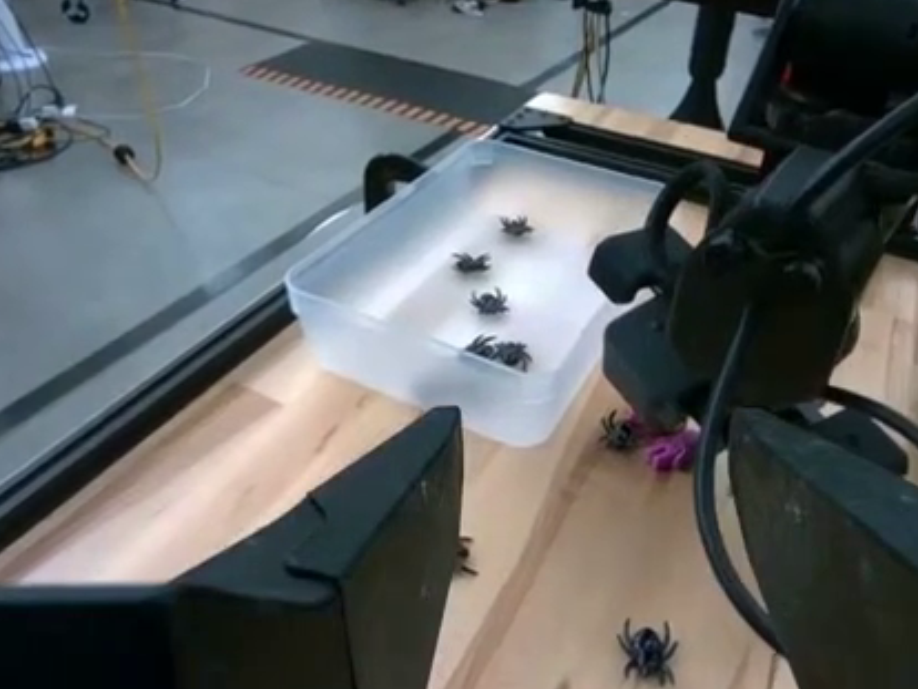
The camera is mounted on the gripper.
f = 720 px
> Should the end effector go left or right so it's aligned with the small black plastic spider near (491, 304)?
left
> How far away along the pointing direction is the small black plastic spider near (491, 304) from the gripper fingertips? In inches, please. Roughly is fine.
16
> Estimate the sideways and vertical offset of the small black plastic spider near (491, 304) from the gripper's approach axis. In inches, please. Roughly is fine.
2 left, 5 down
